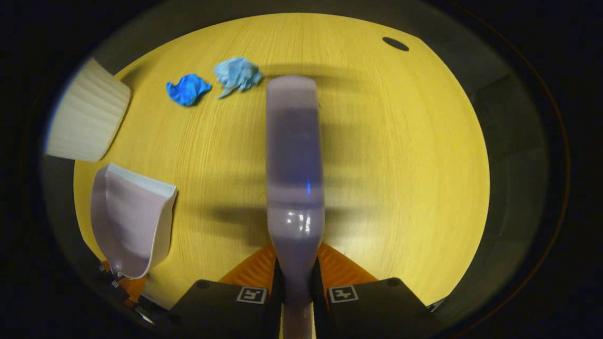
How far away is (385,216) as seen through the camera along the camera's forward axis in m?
0.145

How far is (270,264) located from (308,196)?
5.9 centimetres

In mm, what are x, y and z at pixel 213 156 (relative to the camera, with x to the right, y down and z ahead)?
(-90, -16, 156)

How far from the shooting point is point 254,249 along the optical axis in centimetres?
14.5

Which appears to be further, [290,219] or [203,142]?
[203,142]

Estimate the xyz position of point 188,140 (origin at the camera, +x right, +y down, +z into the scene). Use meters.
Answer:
(-0.127, -0.039, 0.157)

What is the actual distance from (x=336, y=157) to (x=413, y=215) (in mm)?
110

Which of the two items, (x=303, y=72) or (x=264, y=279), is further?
(x=303, y=72)

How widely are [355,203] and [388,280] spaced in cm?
9.1

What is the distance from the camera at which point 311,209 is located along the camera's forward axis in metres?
0.090

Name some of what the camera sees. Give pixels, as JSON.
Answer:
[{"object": "dustpan", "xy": [131, 220]}, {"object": "light blue wad", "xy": [237, 73]}]

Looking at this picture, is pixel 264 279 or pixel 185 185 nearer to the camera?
pixel 264 279

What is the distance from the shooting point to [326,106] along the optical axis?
0.164 meters

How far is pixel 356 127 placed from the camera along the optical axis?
0.159 metres

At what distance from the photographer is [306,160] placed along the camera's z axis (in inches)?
3.60

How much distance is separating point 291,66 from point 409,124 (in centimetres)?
16.3

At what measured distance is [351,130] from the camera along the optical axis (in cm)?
15.8

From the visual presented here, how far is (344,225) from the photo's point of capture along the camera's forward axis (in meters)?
0.144
